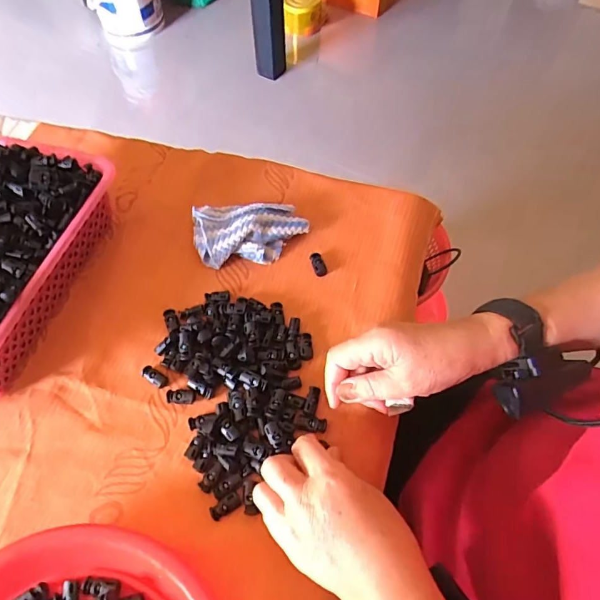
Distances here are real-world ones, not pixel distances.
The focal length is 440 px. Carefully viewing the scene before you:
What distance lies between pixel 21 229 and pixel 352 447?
15.29 inches

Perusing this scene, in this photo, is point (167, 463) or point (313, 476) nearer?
point (313, 476)

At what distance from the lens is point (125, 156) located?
0.595 m

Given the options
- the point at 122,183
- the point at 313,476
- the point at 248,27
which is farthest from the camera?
the point at 248,27

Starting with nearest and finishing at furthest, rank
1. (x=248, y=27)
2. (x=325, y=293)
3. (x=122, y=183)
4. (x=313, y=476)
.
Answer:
(x=313, y=476) → (x=325, y=293) → (x=122, y=183) → (x=248, y=27)

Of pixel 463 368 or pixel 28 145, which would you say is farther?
pixel 28 145

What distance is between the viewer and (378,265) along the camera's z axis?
49.4 centimetres

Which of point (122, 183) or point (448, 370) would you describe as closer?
point (448, 370)

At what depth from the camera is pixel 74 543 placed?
0.320m

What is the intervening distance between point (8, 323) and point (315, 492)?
1.018 feet

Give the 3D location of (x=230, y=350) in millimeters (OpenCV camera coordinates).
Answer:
(-68, 49, 426)

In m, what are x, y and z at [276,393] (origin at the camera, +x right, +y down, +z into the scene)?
(-0.022, 0.087, 0.403)

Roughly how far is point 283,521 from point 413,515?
0.174 m

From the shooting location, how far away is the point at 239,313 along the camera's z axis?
1.470ft

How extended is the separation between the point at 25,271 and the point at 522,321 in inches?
17.47

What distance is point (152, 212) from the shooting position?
0.540m

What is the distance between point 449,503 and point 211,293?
0.315 m

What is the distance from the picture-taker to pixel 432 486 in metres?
0.424

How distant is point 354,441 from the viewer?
1.303ft

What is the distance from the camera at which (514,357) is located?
363 mm

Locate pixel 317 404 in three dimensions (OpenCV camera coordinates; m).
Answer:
(0.016, 0.099, 0.410)

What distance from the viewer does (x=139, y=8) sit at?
1528 millimetres

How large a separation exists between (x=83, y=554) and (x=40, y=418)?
144 mm
